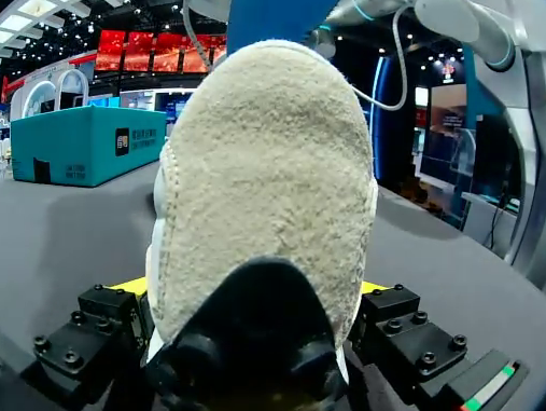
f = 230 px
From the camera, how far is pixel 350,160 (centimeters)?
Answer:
Approx. 7.1 centimeters
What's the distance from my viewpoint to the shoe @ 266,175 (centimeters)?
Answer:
Approx. 6.6 centimeters
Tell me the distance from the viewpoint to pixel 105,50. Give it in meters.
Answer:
Approx. 4.305 meters
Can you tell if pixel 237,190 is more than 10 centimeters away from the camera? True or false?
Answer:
False
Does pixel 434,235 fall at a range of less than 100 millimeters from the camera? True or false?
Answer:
False
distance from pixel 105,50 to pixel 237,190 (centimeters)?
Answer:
Approx. 813.4 centimeters
